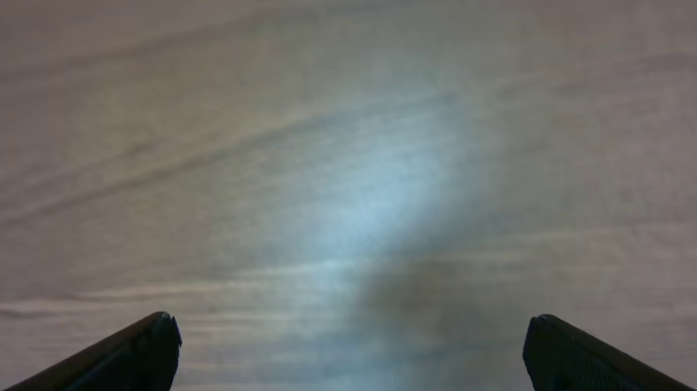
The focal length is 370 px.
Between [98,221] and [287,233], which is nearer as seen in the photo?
[287,233]

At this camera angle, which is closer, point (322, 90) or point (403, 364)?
point (403, 364)

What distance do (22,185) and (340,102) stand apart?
29.8 centimetres

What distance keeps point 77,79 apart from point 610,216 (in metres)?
0.46

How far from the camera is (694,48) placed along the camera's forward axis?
0.27 meters

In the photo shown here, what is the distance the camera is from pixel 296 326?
0.962ft

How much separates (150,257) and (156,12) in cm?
21.9

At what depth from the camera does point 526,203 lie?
279mm

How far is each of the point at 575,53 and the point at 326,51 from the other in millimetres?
196

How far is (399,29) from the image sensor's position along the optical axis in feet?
1.00

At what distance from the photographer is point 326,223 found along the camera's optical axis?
29.7cm

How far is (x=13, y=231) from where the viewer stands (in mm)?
333

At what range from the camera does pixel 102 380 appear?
6.7 cm

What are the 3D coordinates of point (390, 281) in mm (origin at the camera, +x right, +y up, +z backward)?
(33, -66, -287)

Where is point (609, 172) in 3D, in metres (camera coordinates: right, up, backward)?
(0.194, 0.017, -0.273)

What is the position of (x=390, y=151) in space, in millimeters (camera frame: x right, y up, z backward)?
(34, 35, -296)

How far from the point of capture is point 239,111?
31.6cm

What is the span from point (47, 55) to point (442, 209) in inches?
15.10

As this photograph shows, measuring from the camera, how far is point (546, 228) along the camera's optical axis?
0.28 m

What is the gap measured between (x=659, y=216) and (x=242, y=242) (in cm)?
31.6
